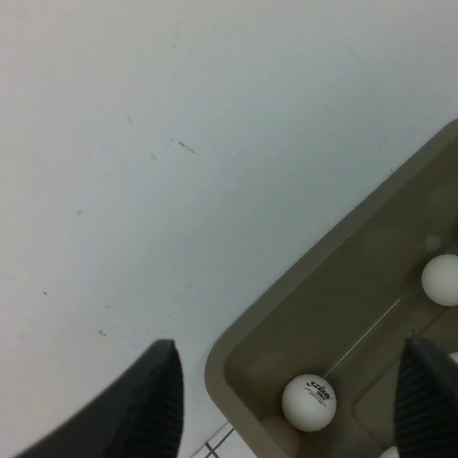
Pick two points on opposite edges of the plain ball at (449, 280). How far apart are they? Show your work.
True size ≈ 4.0 cm
Edge pixels: (449, 254), (449, 306)
Size in the image = 306 - 254 = 52 px
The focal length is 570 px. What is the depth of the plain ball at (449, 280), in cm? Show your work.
Depth = focal length × true size / size in the image = 570 × 4.0 / 52 = 43.8 cm
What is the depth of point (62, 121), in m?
0.26
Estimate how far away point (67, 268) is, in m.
0.30
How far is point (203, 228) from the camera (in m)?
0.35
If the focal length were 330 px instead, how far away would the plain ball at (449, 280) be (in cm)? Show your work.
Depth = focal length × true size / size in the image = 330 × 4.0 / 52 = 25.4 cm
